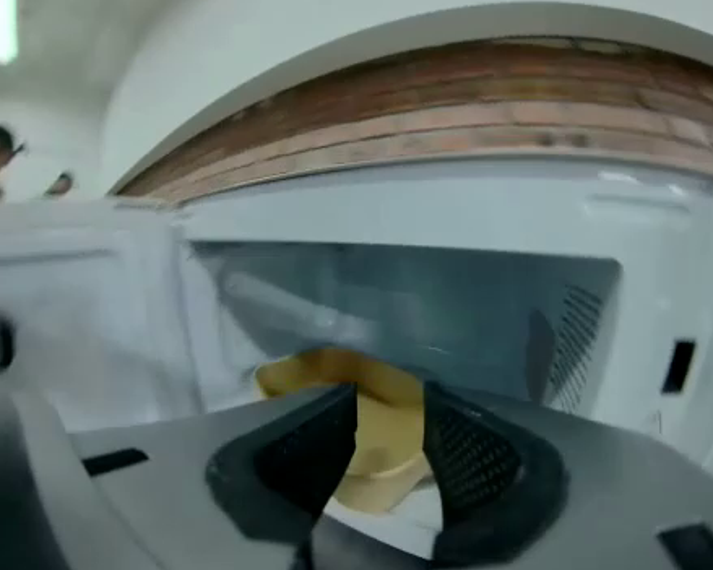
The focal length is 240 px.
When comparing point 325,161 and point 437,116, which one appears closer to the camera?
point 437,116

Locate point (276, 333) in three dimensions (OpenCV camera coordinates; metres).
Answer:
(-0.103, 0.063, 0.314)

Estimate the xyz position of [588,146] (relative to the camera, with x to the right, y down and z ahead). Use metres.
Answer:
(0.426, -0.252, 0.291)

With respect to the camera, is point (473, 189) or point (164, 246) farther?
point (164, 246)

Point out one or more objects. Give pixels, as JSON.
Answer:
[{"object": "container", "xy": [359, 426]}]

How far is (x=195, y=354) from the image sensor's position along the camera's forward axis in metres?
0.216

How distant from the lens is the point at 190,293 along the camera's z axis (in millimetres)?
205

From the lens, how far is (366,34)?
352 mm

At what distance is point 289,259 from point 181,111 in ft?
3.123

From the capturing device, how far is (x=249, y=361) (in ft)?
0.870

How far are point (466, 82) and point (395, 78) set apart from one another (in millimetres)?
168

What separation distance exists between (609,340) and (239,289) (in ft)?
0.943

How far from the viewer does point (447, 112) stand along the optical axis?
0.413 meters

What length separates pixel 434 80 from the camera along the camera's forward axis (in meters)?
0.408

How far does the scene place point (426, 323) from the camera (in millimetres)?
354

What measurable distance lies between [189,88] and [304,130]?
0.596 meters

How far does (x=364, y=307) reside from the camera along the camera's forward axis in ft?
1.313

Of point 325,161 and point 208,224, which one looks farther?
point 325,161
